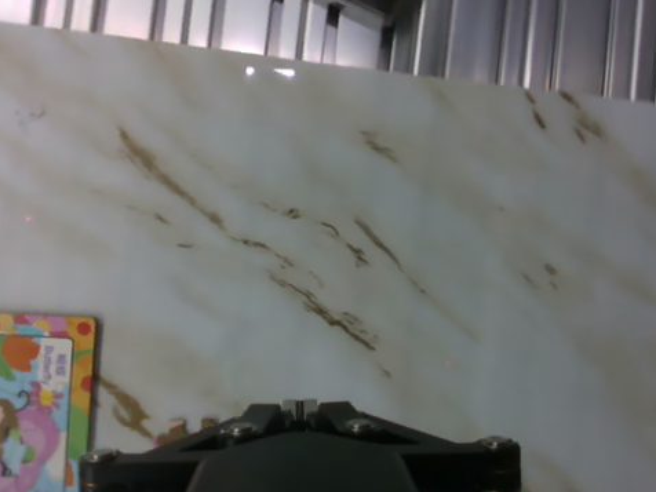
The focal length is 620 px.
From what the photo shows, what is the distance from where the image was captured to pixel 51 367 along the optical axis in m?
0.407

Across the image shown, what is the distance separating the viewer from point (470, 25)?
44.8cm

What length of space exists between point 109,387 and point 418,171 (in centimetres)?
25.7

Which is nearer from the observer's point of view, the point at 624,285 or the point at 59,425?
the point at 59,425

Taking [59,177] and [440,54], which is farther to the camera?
[440,54]

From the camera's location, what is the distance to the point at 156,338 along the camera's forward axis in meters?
0.418

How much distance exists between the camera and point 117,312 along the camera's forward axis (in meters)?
0.416

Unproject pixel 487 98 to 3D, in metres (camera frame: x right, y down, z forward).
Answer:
(0.113, -0.105, 0.445)

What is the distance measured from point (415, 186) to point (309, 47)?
0.404 feet

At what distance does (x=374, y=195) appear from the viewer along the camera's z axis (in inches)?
17.12

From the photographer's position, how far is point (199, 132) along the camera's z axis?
1.394ft

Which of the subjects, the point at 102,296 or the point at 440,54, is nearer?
the point at 102,296

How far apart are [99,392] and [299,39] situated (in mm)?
277

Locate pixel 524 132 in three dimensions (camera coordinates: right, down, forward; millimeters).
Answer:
(139, -80, 446)

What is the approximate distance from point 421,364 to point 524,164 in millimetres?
159

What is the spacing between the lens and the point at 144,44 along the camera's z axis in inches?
16.67

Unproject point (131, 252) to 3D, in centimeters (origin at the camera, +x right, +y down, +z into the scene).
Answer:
(-13.3, 0.5, 41.8)

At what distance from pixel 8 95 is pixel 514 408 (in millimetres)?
406

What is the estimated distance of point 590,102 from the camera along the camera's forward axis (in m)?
0.451

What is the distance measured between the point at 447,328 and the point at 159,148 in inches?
9.24

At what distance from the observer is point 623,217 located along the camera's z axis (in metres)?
0.451
